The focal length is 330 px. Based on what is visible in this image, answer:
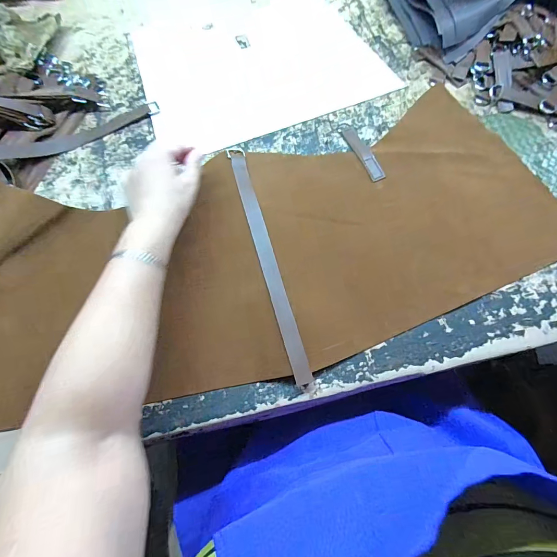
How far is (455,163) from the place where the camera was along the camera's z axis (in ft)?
1.520

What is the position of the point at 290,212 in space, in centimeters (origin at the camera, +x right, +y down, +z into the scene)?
(1.6, -8.6, 42.6)

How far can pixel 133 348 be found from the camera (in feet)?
0.895

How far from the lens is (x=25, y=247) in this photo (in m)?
0.401

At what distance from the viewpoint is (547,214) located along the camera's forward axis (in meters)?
0.445

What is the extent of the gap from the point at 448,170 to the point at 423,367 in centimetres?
28.0

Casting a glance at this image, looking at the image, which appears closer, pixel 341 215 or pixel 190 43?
pixel 341 215

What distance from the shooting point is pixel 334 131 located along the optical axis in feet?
1.589

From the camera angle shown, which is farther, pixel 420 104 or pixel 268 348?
pixel 420 104

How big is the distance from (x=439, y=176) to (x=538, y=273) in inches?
6.98

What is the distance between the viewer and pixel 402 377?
36.7 cm

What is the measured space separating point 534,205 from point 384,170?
21.1 cm

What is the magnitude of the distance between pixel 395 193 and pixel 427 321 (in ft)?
0.581

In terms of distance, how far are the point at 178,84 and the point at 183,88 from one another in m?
0.012

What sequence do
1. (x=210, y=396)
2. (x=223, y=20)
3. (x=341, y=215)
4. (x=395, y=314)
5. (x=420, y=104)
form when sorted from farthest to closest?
(x=223, y=20) → (x=420, y=104) → (x=341, y=215) → (x=395, y=314) → (x=210, y=396)

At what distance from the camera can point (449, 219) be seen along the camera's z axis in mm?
435

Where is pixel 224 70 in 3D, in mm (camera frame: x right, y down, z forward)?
(-88, -338, 530)

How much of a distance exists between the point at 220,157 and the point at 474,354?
0.402 meters

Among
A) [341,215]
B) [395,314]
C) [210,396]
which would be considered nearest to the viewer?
[210,396]

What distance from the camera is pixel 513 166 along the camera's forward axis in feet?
1.516

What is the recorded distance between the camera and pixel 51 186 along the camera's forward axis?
44.7cm

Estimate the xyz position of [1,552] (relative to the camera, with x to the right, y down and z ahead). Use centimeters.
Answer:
(-15.1, 14.9, 17.8)

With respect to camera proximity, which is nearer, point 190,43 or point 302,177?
point 302,177
